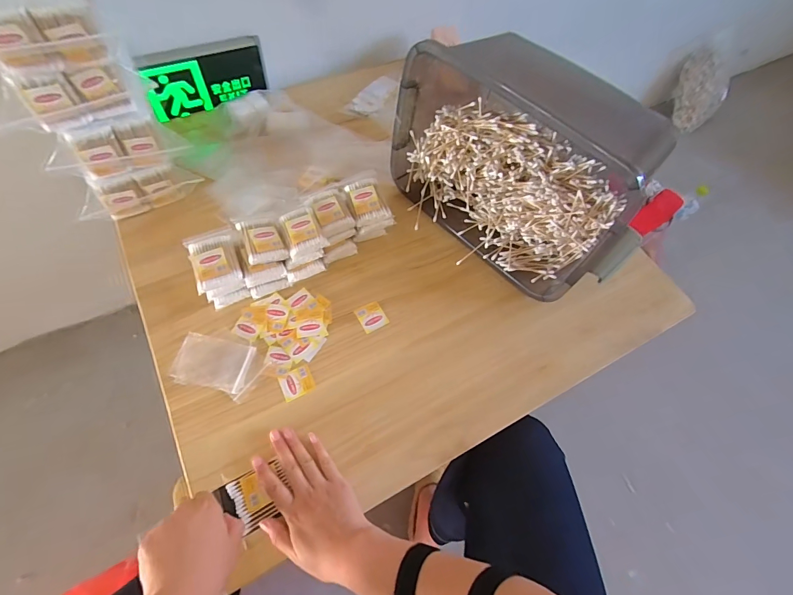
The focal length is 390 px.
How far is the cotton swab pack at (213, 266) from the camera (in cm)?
54.7
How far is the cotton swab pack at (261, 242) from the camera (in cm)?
56.8
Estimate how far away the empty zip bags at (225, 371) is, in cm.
54.0
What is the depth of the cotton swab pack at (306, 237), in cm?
57.8
